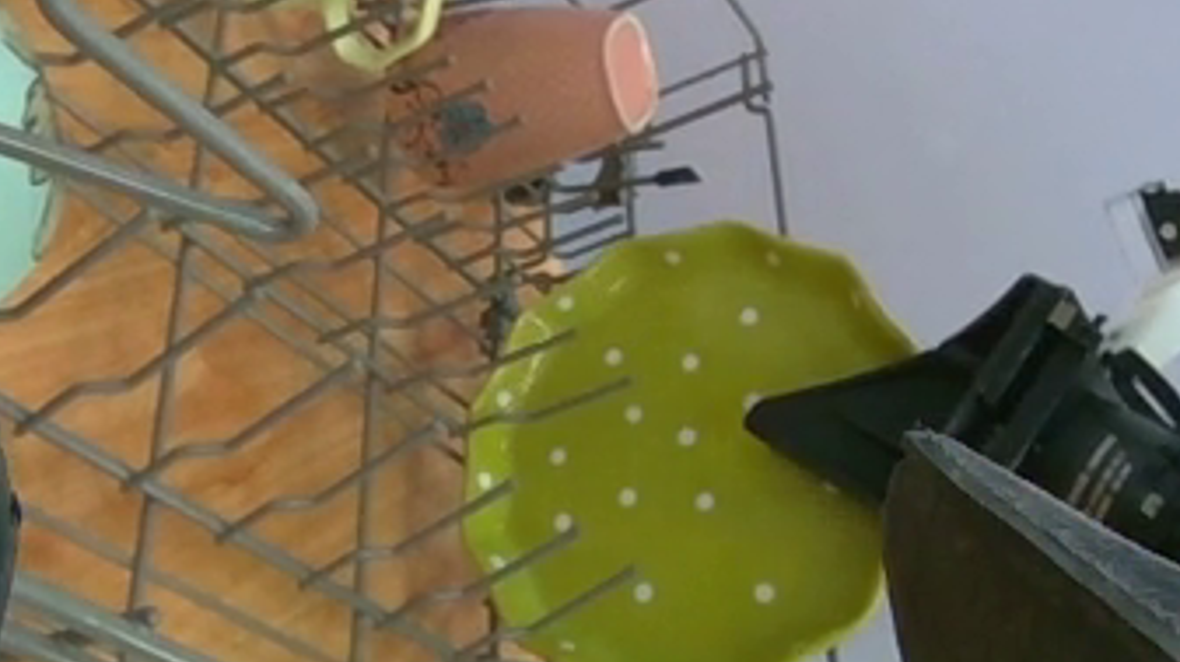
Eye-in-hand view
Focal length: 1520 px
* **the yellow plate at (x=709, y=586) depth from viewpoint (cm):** 56.2
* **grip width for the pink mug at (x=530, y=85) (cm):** 7.2
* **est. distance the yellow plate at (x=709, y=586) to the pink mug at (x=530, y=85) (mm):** 226
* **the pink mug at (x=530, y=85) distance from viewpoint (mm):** 653
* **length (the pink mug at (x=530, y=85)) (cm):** 12.0
